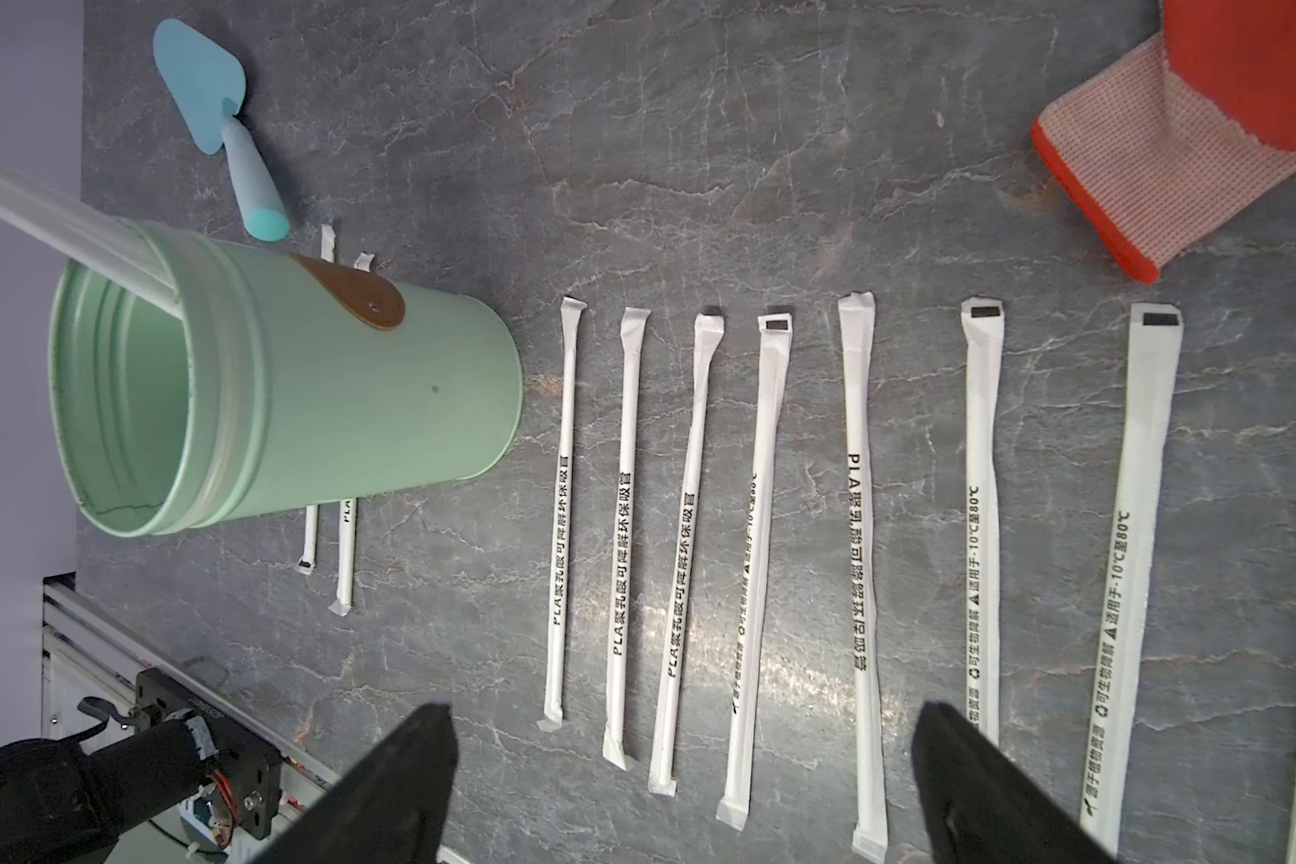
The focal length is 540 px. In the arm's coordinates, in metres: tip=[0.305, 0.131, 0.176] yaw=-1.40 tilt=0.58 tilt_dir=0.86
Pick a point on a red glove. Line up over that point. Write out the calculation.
Red glove: pixel (1289, 63)
Spot straight below the gripper: (818, 544)
Error right in the image ≈ 0.147 m
Error up in the image ≈ 0.160 m
Image right, in the arm's axes = (cos(yaw), sin(yaw)) = (cos(-1.40), sin(-1.40)) = (0.170, -0.985)
Image up, in the arm's axes = (-sin(yaw), cos(yaw)) = (0.985, 0.170)
Move = error right × image right + error up × image up = 0.147 × (0.170, -0.985) + 0.160 × (0.985, 0.170) = (0.183, -0.118) m
New position = tip + move = (0.305, 0.131) + (0.183, -0.118) = (0.488, 0.013) m
Distance to move = √(0.183² + (-0.118)²) = 0.218 m
Lined up before the move (within 0.02 m)? 0.218 ≥ 0.02, so no
